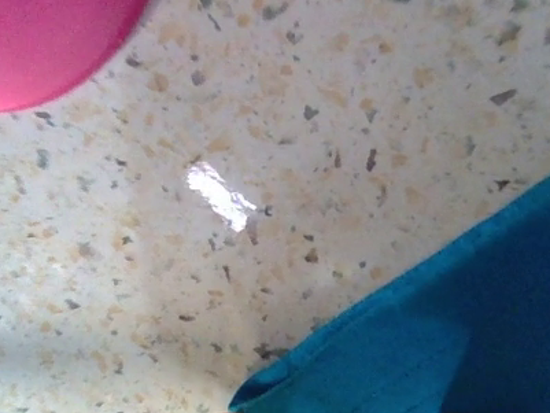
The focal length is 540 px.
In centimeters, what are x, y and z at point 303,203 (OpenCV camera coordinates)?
(0.5, 0.0, 8.4)

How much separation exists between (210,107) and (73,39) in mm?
23

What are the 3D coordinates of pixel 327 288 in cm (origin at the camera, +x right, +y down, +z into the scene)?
(0.9, 1.4, 8.7)

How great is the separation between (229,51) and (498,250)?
0.049m

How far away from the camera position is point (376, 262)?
0.083m

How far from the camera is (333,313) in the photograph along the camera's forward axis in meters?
0.088

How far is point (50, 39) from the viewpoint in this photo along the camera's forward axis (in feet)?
0.286

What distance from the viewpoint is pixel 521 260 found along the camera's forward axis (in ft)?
0.244

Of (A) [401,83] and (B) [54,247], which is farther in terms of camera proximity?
(B) [54,247]

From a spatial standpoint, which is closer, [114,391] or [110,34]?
[110,34]

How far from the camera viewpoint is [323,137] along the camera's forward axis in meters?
0.080

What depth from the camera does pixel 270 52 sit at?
0.079m

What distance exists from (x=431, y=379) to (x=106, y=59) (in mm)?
72

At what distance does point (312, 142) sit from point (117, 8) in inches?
1.35

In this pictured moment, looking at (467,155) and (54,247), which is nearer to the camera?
(467,155)

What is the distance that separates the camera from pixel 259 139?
0.274ft

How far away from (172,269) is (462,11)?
0.062 m

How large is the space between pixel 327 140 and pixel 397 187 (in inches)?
0.49

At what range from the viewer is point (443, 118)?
7.5cm

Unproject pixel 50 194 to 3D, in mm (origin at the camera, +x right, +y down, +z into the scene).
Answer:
(-39, -2, 98)

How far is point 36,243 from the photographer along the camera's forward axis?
0.102 m
